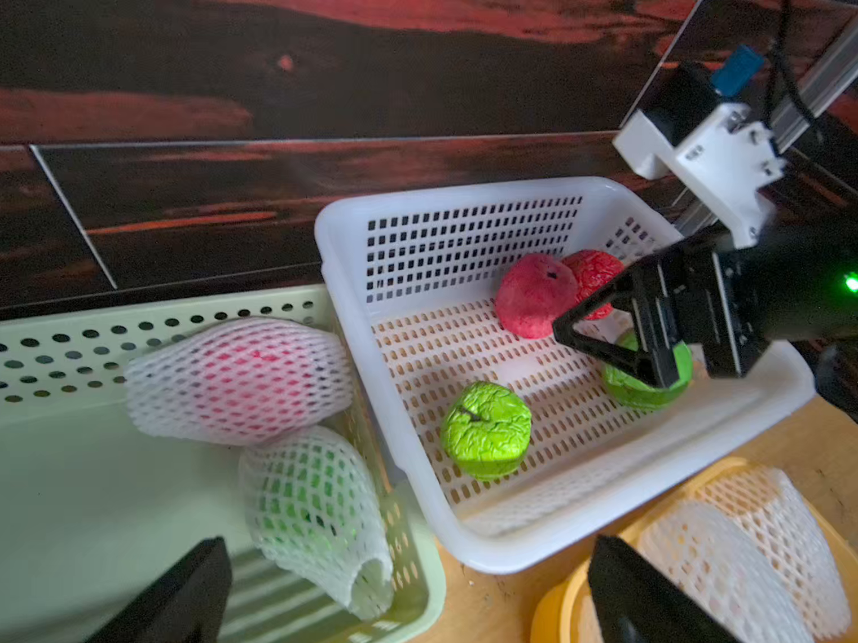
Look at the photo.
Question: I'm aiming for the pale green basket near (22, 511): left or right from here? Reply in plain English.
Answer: Relative to the gripper, the pale green basket is on the left.

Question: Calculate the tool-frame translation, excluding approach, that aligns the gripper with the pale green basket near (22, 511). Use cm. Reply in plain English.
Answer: To line the gripper up with the pale green basket near (22, 511) in its own frame, it should move 23.1 cm left and 10.2 cm down.

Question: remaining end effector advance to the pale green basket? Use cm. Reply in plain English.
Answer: Counting only the direction the gripper points, the pale green basket is ahead of the jaw tips by 10.0 cm.

